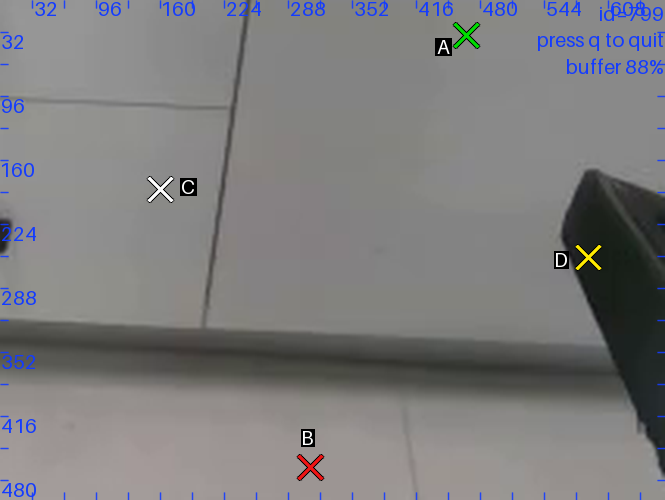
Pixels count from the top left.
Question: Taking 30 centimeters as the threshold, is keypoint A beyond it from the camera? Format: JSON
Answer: {"value": true}

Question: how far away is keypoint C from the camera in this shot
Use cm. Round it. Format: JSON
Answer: {"value_cm": 63}

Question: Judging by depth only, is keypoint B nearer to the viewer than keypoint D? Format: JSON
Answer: {"value": false}

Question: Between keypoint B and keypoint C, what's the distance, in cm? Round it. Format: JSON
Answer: {"value_cm": 30}

